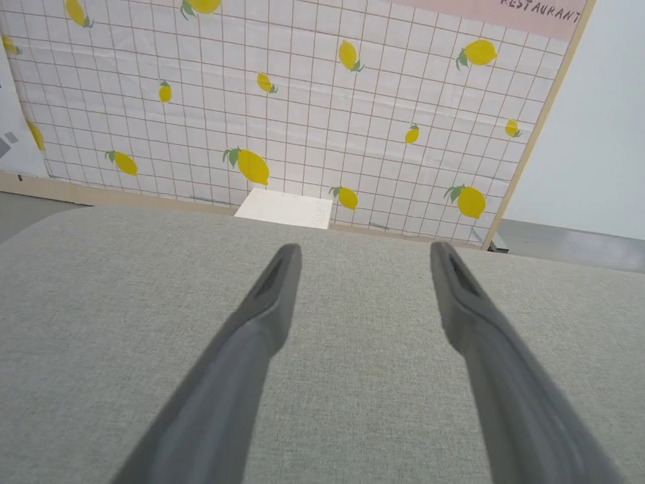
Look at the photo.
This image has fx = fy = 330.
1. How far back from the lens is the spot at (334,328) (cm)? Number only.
25.9
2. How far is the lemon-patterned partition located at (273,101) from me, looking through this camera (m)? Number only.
0.766
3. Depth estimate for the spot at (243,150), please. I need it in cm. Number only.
84.5
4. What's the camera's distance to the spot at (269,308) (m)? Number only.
0.082
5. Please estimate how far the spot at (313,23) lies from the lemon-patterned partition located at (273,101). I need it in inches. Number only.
7.5
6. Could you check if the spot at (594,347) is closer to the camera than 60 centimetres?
Yes.
